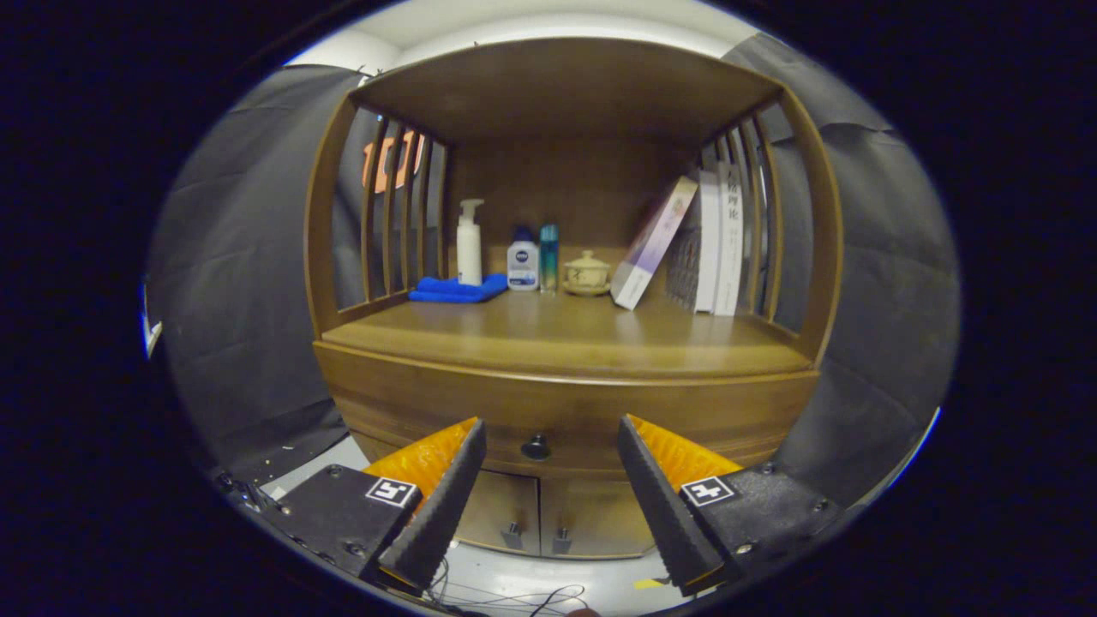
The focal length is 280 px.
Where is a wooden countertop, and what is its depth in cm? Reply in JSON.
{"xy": [566, 333], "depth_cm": 28.6}
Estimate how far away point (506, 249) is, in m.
0.548
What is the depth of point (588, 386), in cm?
19.7
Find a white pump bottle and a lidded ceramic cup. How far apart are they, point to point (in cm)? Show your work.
White pump bottle: pixel (469, 243), depth: about 47.6 cm
Lidded ceramic cup: pixel (587, 272), depth: about 45.3 cm
Offset in the image plane: about 22.3 cm
Depth offset = 47.6 - 45.3 = 2.3 cm
Distance = sqrt(offset in the image plane^2 + depth offset^2) = sqrt(22.3^2 + 2.3^2) = 22.4 cm
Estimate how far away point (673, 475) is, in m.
0.083
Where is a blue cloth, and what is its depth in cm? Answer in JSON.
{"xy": [456, 290], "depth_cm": 42.4}
